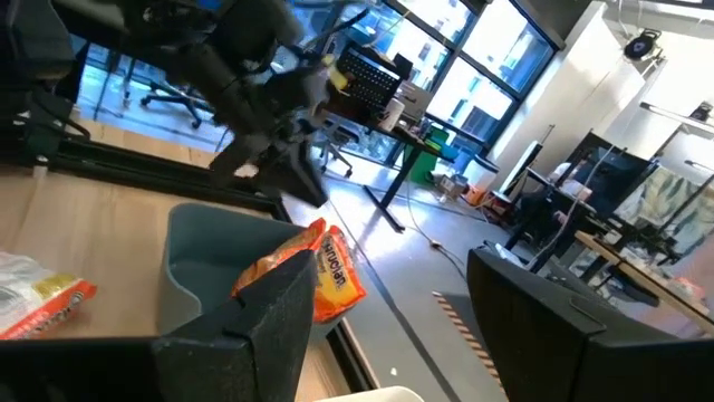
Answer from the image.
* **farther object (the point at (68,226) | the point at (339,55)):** The point at (339,55).
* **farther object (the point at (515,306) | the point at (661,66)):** The point at (661,66).
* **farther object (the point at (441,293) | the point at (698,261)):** The point at (698,261).
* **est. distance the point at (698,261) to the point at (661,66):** 2.5 m.
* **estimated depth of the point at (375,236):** 2.9 m.
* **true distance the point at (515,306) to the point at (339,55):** 2.2 m.
